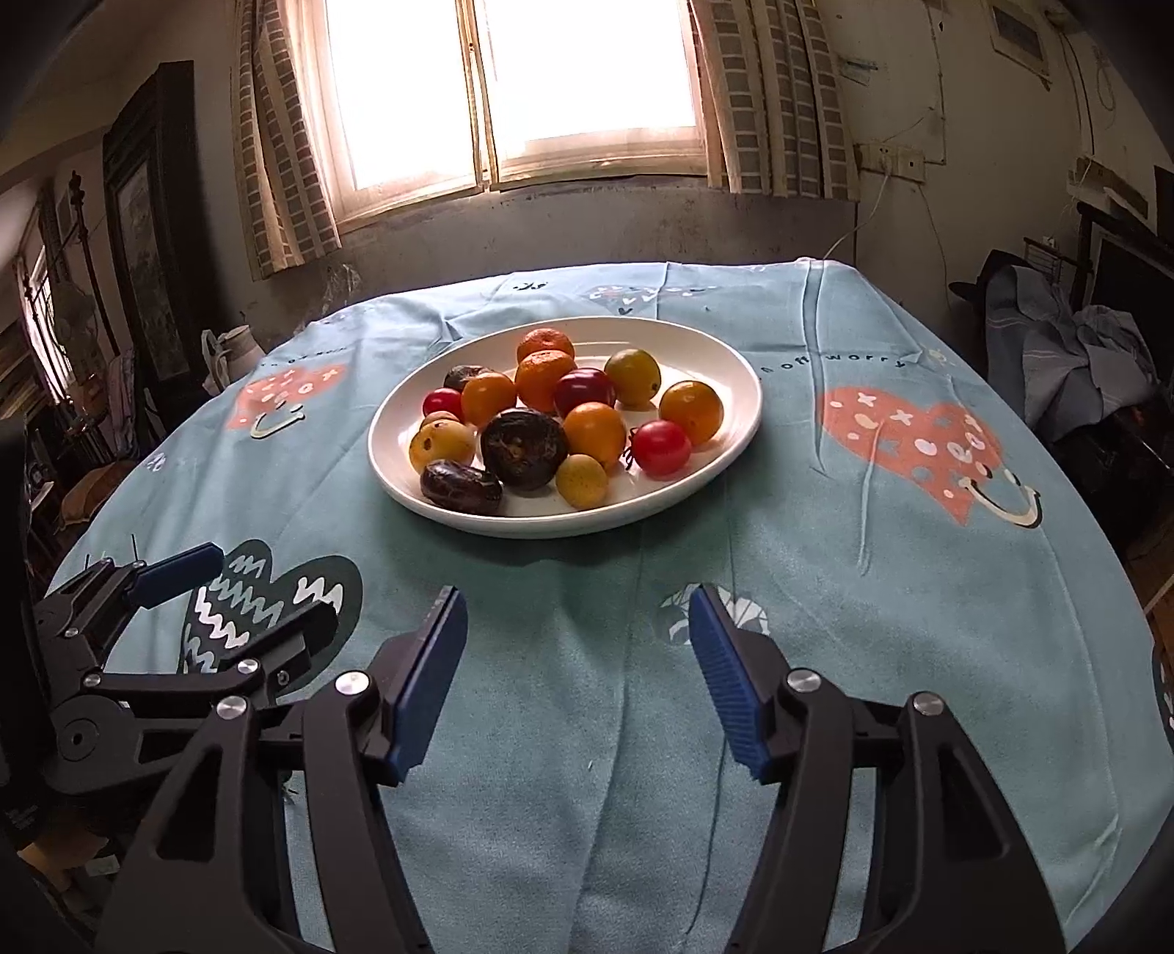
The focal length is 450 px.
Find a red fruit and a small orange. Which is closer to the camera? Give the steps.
Red fruit: pixel (580, 385), depth: about 27.1 cm
Small orange: pixel (593, 428), depth: about 24.1 cm
Comparison: 24.1 < 27.1
Answer: small orange
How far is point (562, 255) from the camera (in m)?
1.045
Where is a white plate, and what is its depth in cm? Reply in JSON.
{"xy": [687, 352], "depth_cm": 33.3}
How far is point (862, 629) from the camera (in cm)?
14.9
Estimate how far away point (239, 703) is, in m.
0.062
